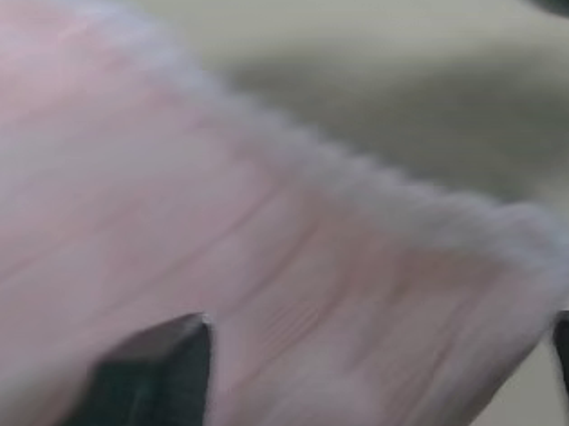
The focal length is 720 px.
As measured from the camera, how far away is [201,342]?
0.296ft

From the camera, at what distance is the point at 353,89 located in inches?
9.82

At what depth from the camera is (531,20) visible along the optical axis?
0.337 m

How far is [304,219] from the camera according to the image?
14.4 cm

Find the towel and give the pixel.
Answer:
[11, 309]

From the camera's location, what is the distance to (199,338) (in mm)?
90

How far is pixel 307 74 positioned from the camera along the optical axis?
0.247 meters
